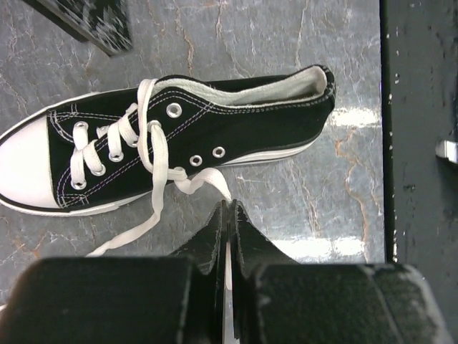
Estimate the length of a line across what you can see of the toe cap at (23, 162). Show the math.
Physical span ≈ 5.5 cm
Opposite edges: (19, 129), (30, 205)
Apparent span = sqrt((30 - 19)^2 + (205 - 129)^2) = 77 px
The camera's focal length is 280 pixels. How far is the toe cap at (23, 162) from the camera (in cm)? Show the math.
Distance from the camera = focal length * physical span / apparent span = 280 * 5.5 / 77 = 20.0 cm
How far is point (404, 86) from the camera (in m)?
0.242
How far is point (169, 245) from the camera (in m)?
0.235
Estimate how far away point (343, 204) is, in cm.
23.9
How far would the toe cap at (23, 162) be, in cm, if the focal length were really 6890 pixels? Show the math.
Distance from the camera = focal length * physical span / apparent span = 6890 * 5.5 / 77 = 492.1 cm
